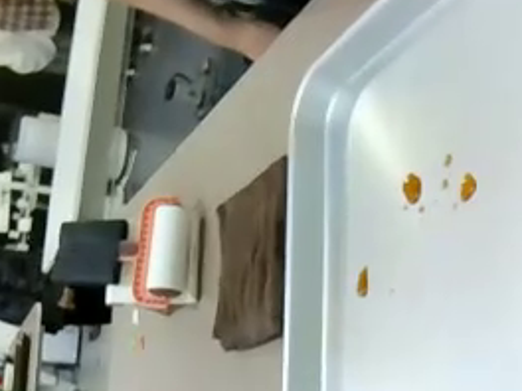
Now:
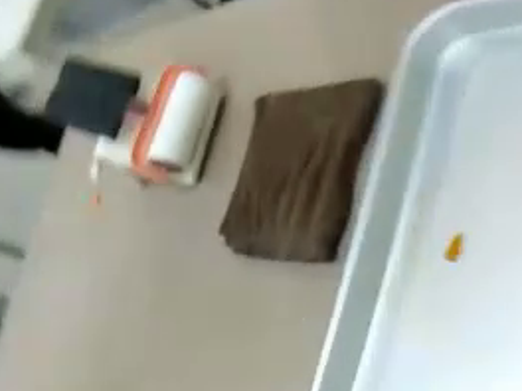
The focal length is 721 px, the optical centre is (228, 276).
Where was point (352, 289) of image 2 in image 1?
[293, 345]
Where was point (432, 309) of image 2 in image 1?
[359, 345]
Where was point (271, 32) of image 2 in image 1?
[222, 145]
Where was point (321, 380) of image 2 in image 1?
out of view
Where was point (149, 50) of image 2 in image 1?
[151, 194]
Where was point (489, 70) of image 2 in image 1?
[359, 109]
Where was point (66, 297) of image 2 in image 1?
out of view
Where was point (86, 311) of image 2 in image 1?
out of view
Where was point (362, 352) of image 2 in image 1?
out of view
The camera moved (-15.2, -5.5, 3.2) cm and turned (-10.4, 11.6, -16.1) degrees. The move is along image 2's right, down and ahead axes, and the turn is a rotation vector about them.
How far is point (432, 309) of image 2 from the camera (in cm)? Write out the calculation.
Same point in image 1: (359, 345)
Lens distortion: small
With the camera's turn undone = (359, 345) rotated by (10.4, -11.6, 16.1) degrees = (207, 228)
Parallax in x = 207 - 432 = -225 px
Pixels from centre = 207 - 228 = -21 px
Depth = (focal length * move right - pixels from centre * move ahead) / parallax = (721 * (-15.2) - (-21) * 3.2) / (-225) = (-10959.2 - (-67.2)) / (-225) = -10892 / (-225) = 48.4 cm
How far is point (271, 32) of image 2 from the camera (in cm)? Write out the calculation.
Same point in image 1: (222, 145)
Lens distortion: too large to triangulate
Depth by eye ~ 74.0 cm
